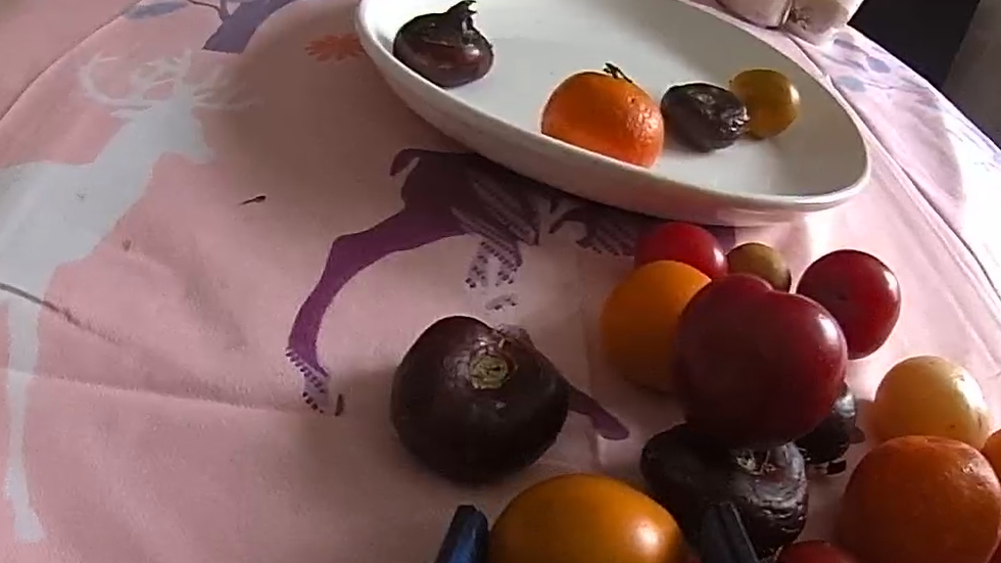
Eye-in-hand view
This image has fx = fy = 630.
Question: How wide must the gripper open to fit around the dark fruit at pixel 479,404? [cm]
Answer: 4.0 cm.

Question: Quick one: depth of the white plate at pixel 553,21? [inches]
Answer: 13.1 in.

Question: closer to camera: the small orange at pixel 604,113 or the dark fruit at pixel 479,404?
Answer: The dark fruit.

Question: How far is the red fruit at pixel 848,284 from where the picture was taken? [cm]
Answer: 19.9 cm.

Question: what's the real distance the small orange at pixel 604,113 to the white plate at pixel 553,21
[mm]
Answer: 178 mm.

